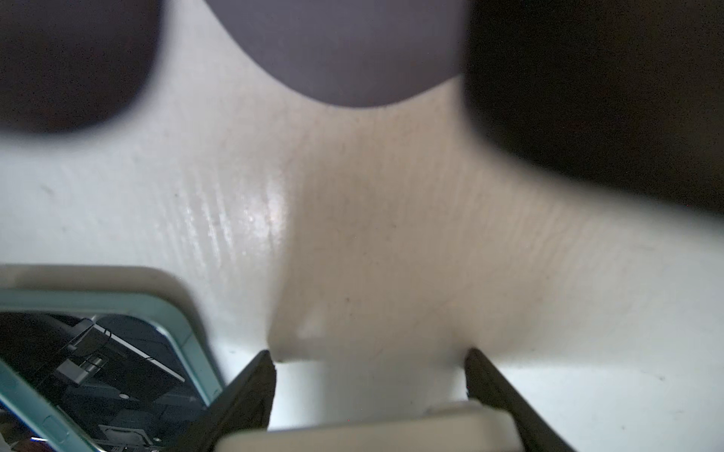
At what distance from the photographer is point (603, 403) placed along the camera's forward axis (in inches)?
4.15

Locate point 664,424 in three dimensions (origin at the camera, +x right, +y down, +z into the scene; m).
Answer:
(0.128, 0.085, 0.111)

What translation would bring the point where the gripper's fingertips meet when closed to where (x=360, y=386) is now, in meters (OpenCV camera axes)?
(-0.004, 0.015, 0.012)

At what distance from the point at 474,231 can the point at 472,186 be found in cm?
1.3

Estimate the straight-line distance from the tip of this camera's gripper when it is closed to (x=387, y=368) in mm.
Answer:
11

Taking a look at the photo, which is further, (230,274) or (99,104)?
(230,274)

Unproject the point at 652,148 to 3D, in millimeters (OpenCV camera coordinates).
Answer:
(68, -16, 61)

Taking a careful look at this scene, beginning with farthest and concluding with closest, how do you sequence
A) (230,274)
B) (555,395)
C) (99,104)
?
(555,395), (230,274), (99,104)

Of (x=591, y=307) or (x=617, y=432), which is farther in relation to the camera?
(x=617, y=432)

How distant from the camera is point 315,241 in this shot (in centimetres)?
7.6

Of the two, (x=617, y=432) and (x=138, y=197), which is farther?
(x=617, y=432)

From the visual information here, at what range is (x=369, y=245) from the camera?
76mm

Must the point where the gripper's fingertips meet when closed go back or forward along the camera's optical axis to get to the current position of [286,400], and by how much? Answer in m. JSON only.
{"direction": "forward", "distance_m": 0.018}

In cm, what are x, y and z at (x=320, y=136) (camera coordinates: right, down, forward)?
(-1.2, -1.9, 6.2)

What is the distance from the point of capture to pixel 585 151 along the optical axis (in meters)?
0.062

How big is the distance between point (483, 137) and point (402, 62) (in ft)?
0.083

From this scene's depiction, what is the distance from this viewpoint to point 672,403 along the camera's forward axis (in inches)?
4.10

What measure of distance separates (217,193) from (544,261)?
0.315ft

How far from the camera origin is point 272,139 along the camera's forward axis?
0.063 m

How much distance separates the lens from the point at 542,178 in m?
0.065

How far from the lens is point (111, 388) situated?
0.098 meters

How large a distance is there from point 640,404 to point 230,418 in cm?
15.6

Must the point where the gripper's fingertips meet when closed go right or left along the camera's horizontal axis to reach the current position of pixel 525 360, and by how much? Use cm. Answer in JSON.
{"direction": "right", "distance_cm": 5.9}

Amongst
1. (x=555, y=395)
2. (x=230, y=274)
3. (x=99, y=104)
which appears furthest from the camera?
(x=555, y=395)

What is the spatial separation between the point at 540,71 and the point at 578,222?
0.040 metres

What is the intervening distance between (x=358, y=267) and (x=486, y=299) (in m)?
0.043

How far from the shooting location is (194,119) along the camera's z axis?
61 mm
